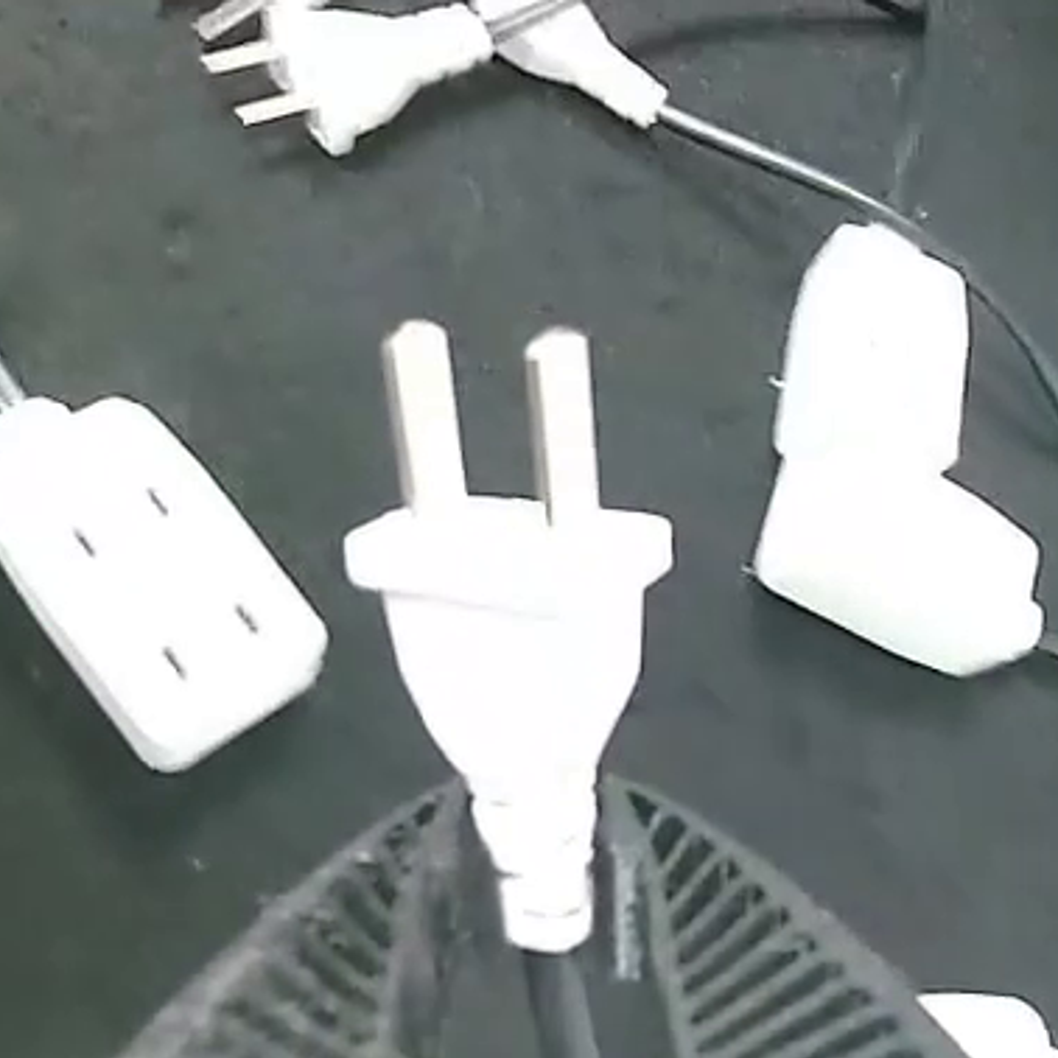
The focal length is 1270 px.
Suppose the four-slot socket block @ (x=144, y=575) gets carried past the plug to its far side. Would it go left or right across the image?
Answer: Right
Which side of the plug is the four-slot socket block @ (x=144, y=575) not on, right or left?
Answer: Right
